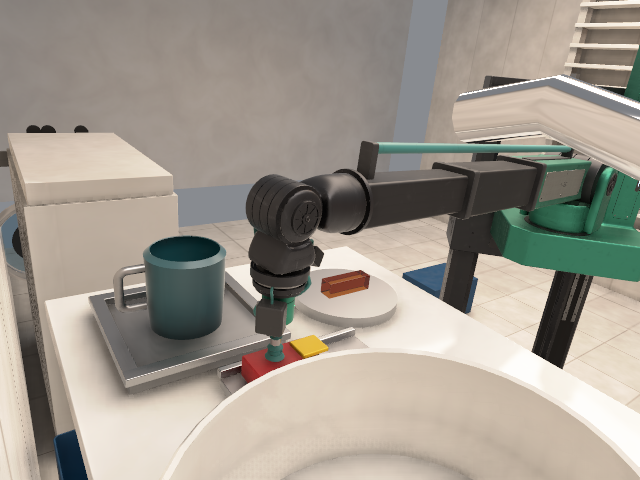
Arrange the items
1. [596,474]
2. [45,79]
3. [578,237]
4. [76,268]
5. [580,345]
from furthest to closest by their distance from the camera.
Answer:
[45,79] → [580,345] → [76,268] → [578,237] → [596,474]

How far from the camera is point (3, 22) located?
3329mm

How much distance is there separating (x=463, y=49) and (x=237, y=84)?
6.945ft

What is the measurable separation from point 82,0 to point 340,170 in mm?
3939

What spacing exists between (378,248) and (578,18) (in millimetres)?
2012

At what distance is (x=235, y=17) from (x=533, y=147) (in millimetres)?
4029

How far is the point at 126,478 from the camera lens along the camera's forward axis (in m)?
0.446

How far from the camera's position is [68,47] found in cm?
360.4

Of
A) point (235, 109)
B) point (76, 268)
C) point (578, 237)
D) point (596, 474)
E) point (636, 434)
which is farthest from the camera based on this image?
point (235, 109)

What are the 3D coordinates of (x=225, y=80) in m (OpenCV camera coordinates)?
(-0.910, -1.536, 4.407)

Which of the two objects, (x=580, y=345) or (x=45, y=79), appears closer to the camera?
(x=580, y=345)

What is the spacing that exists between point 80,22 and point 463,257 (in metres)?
3.627

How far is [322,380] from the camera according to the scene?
40.9cm

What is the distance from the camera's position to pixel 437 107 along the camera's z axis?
413.8 cm

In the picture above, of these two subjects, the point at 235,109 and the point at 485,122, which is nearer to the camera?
the point at 485,122

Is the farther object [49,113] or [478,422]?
[49,113]

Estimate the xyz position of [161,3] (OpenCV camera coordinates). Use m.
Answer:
(-1.341, -2.000, 3.870)

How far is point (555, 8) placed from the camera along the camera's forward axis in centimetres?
319.1

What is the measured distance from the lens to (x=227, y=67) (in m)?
4.375

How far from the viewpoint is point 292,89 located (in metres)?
4.850

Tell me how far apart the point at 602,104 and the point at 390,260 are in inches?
124.32

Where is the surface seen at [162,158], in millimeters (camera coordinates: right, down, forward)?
(-1486, -769, 4318)

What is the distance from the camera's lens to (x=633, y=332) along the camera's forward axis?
2610mm
